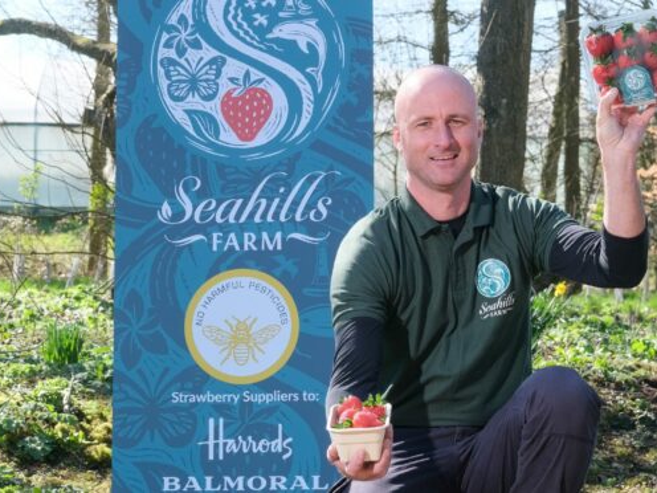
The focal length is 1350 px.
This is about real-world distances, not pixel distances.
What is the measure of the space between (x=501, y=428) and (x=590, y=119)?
53.7 feet

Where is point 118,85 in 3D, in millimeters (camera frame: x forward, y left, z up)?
(5009, 781, 598)

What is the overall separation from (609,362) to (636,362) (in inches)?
7.5

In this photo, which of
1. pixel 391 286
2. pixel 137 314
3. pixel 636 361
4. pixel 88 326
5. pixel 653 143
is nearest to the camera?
pixel 391 286

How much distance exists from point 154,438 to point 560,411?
2262 millimetres

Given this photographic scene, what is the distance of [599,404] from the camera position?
10.7 ft

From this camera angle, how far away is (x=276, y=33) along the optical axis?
5063 mm

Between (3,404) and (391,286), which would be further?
(3,404)

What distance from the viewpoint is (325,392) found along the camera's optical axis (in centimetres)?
505

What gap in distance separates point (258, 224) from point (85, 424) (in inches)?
75.5

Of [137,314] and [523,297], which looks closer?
[523,297]

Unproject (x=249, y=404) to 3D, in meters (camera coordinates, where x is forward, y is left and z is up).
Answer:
(5.05, 0.30, -0.59)

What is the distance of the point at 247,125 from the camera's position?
505cm

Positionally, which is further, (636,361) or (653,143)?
(653,143)

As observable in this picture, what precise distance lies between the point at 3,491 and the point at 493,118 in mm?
4544

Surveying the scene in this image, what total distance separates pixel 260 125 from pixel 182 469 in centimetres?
133

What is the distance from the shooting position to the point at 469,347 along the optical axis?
3.42 metres

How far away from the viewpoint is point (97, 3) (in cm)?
1160

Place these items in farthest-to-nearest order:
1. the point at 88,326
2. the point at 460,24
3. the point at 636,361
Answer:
the point at 460,24, the point at 88,326, the point at 636,361

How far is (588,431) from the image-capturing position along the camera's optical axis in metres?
3.21

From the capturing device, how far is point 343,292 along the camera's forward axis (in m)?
3.39

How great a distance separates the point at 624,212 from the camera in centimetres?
322

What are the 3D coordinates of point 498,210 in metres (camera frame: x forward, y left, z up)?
(3.57, -0.45, 0.10)
